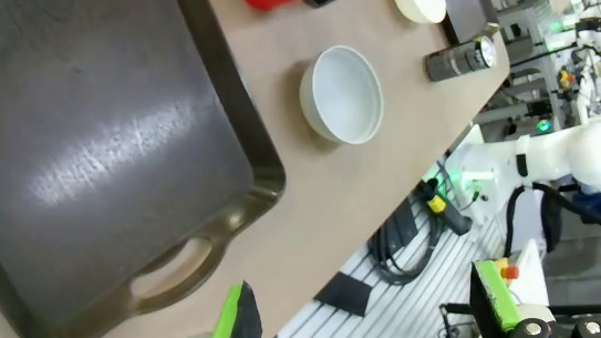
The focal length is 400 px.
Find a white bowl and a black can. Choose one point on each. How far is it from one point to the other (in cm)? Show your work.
White bowl: pixel (339, 93), depth ≈ 48.6 cm
Black can: pixel (452, 61), depth ≈ 61.5 cm
Gap across the image ≈ 19.3 cm
Depth gap = 61.5 - 48.6 = 12.9 cm
Straight-line distance = √(gap across the image² + depth gap²) = √(19.3² + 12.9²) = 23.2 cm
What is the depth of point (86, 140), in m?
0.283
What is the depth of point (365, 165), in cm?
54.2
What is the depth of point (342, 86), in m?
0.490
